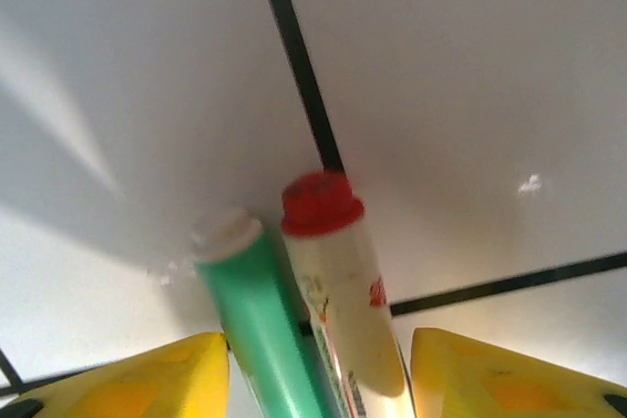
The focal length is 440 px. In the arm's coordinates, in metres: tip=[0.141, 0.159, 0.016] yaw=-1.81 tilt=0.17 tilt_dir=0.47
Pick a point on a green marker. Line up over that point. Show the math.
Green marker: pixel (236, 265)
Going straight down, the gripper lands at: (318, 354)
Gap right in the picture ≈ -0.016 m
Gap up in the picture ≈ 0.021 m
Picture right, in the arm's axes = (cos(yaw), sin(yaw)) = (cos(-1.81), sin(-1.81)) = (-0.237, -0.972)
Picture up, in the arm's axes = (-sin(yaw), cos(yaw)) = (0.972, -0.237)
Move = gap right × picture right + gap up × picture up = -0.016 × (-0.237, -0.972) + 0.021 × (0.972, -0.237) = (0.024, 0.011) m
New position = tip + move = (0.141, 0.159) + (0.024, 0.011) = (0.165, 0.170) m
Length of the move = √(0.024² + 0.011²) = 0.026 m
Lined up before moving (within 0.02 m)? 0.026 ≥ 0.02, so no
